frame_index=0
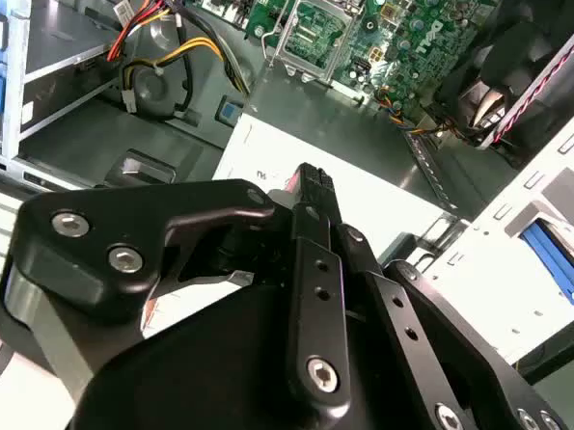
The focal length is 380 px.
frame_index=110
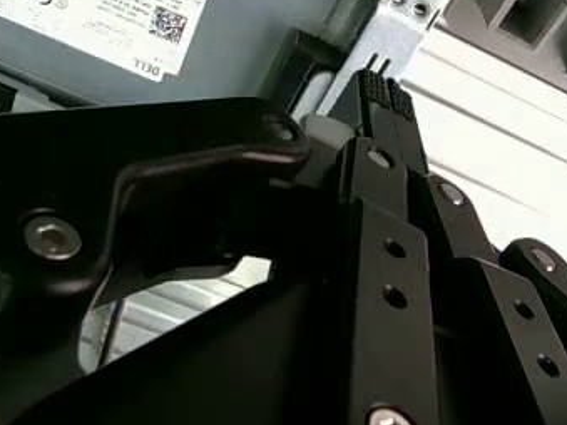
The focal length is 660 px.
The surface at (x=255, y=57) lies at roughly 21 centimetres from the camera.
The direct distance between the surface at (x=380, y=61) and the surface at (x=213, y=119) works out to 9 centimetres.
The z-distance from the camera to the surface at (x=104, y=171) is 9 centimetres.
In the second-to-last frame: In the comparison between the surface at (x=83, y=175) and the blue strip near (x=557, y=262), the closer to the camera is the surface at (x=83, y=175).
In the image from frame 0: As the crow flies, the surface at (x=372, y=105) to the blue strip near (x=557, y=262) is 21 centimetres.
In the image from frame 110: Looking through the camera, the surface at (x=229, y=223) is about 11 centimetres away.
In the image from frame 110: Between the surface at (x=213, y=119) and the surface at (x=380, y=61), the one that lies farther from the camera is the surface at (x=380, y=61).
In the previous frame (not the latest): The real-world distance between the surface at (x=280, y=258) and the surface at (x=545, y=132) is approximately 16 centimetres.
